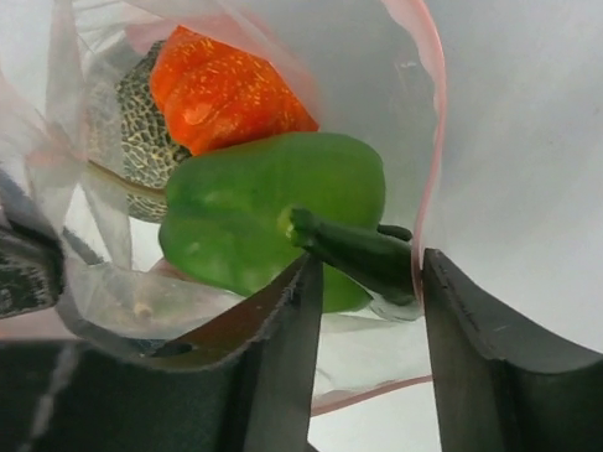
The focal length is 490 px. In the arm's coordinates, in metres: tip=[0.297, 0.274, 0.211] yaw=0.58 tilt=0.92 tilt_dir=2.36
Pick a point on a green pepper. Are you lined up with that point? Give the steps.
Green pepper: pixel (228, 195)
Where the gripper would land if lowered straight down: (372, 258)
Error right in the image ≈ -0.061 m
Error up in the image ≈ 0.021 m
Image right, in the arm's axes = (cos(yaw), sin(yaw)) = (cos(0.58), sin(0.58)) = (0.836, 0.548)
Image up, in the arm's axes = (-sin(yaw), cos(yaw)) = (-0.548, 0.836)
Move = error right × image right + error up × image up = -0.061 × (0.836, 0.548) + 0.021 × (-0.548, 0.836) = (-0.063, -0.016) m
Goal = tip + move = (0.297, 0.274) + (-0.063, -0.016) = (0.234, 0.258) m
Distance to move = √((-0.063)² + (-0.016)²) = 0.065 m
Lined up (within 0.02 m)? 0.065 ≥ 0.02, so no
